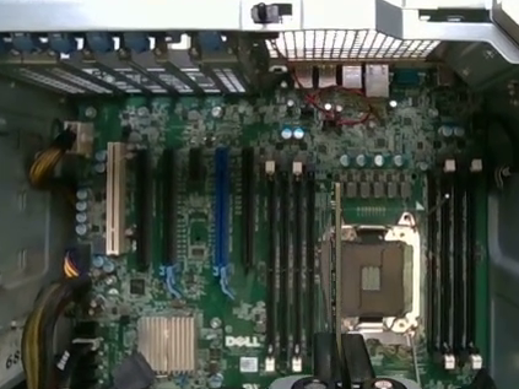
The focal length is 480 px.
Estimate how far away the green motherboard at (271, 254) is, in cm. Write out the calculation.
Actual size ~ 30.5 cm
Edge pixels: (91, 270), (484, 236)
Size in the image = sqrt((484 - 91)**2 + (270 - 236)**2) = 394 px
Depth = focal length * actual size / size in the image = 480 * 30.5 / 394 = 37.2 cm
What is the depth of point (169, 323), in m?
0.374
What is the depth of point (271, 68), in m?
0.356
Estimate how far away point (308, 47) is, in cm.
30.7
